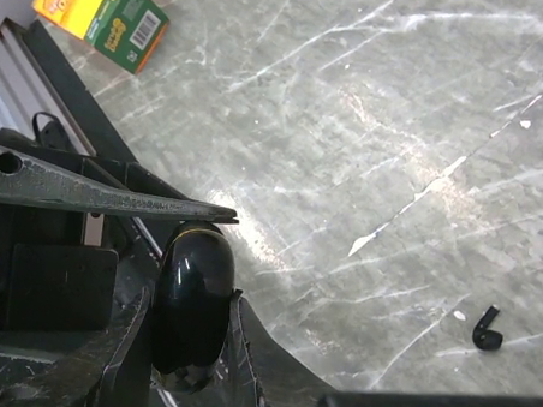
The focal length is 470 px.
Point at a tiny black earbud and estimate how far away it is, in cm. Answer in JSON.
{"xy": [485, 340], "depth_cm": 31.5}
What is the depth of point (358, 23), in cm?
39.9
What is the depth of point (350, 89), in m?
0.395
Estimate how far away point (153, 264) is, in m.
0.468
